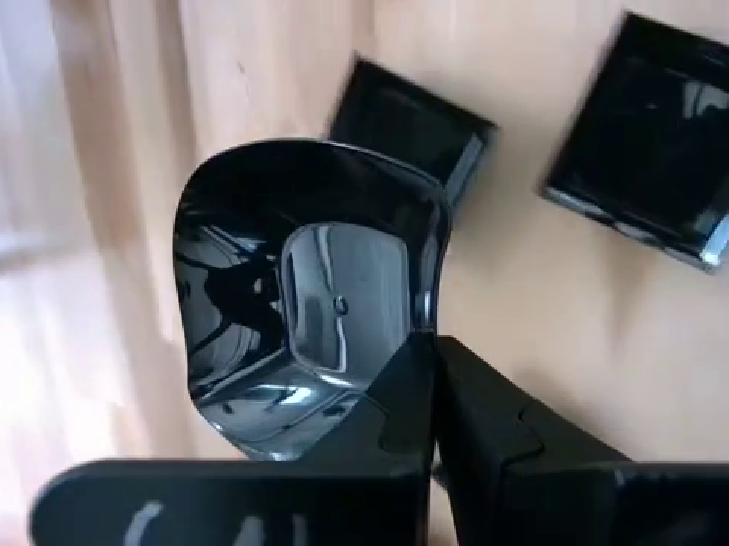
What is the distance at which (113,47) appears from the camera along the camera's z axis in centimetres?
25.9

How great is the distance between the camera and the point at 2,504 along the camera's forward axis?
1.346ft

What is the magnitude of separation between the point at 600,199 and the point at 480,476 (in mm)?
130

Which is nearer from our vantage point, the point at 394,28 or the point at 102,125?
the point at 394,28

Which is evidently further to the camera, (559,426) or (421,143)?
(421,143)

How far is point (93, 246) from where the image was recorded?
0.298 metres

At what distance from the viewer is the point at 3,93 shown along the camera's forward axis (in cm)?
30.2

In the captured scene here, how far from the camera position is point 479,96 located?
0.189 m

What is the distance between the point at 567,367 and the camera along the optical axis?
197mm

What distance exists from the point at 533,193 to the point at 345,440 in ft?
0.499

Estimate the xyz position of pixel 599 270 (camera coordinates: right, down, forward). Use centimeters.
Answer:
(9.0, -0.1, 18.4)

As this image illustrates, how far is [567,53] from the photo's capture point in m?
0.173

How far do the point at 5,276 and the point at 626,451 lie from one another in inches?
15.11

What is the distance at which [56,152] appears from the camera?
0.294m

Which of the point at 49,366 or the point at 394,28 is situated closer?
the point at 394,28

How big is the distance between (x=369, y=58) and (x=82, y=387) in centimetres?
28.1

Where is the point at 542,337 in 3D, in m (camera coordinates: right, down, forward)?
(0.074, 0.027, 0.198)

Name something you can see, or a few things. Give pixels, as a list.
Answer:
- rounded plate [309,288]
